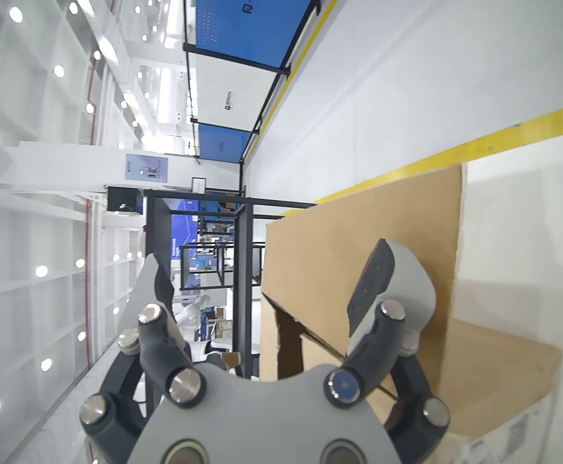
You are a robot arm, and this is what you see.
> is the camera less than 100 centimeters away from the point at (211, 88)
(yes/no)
No
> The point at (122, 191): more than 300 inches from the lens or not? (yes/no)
No
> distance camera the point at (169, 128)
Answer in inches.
Approx. 187.2 inches
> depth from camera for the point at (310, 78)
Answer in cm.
Approx. 189.0 centimeters
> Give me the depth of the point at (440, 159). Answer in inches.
Approx. 32.9 inches
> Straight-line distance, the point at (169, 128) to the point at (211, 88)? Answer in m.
Approx. 2.980 meters
